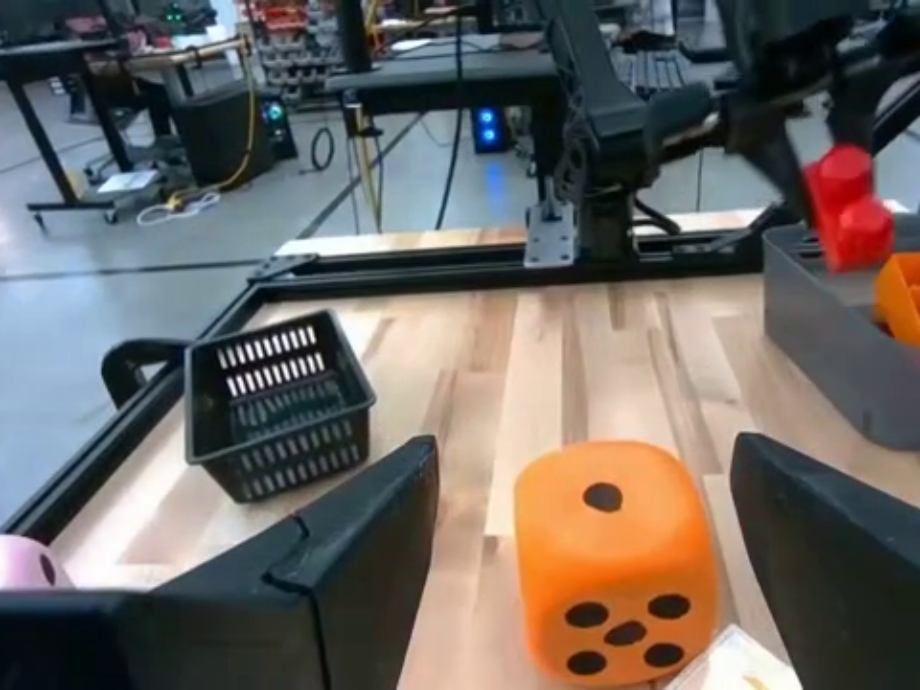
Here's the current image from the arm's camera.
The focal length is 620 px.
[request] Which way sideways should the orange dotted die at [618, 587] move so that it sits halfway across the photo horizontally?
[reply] left
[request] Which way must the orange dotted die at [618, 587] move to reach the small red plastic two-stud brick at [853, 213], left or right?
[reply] right
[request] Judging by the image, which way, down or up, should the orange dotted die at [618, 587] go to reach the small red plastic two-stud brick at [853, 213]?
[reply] up
